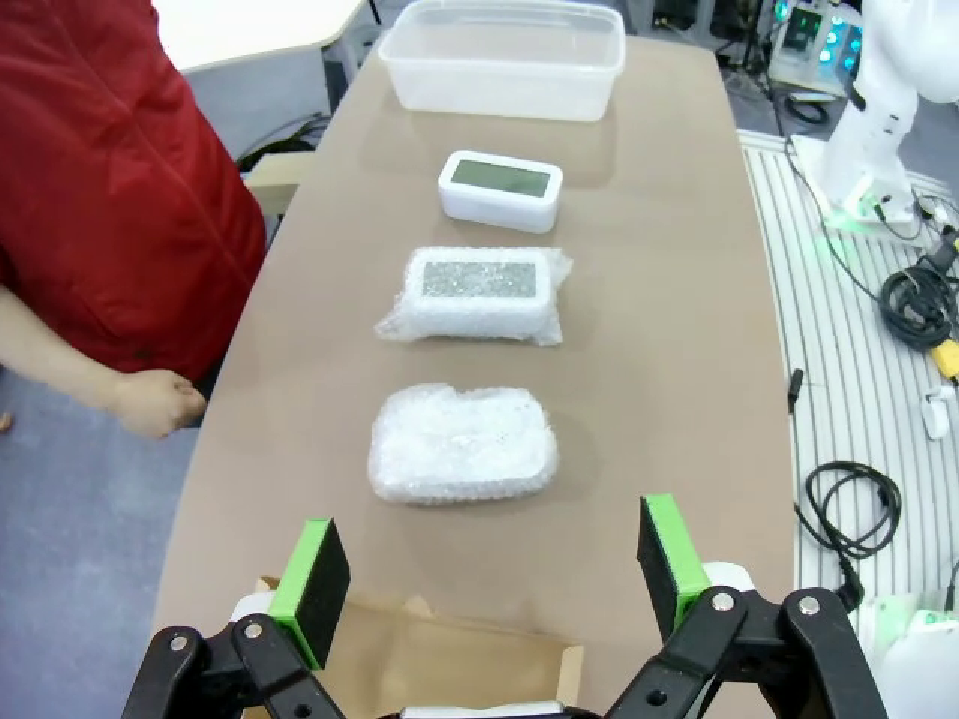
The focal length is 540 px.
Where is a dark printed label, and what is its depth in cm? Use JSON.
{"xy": [480, 279], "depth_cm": 51.6}
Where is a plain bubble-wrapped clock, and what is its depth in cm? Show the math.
Pixel: (462, 444)
Edges: (370, 444), (556, 444)
Size in pixels = 556 - 370 = 186 px
True size ~ 15.2 cm
Depth = focal length * true size / size in pixels = 540 * 15.2 / 186 = 44.1 cm
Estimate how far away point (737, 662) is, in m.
0.09
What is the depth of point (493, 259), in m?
0.53
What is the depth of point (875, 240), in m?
0.75
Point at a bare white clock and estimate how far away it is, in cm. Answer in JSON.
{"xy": [502, 189], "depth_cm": 58.3}
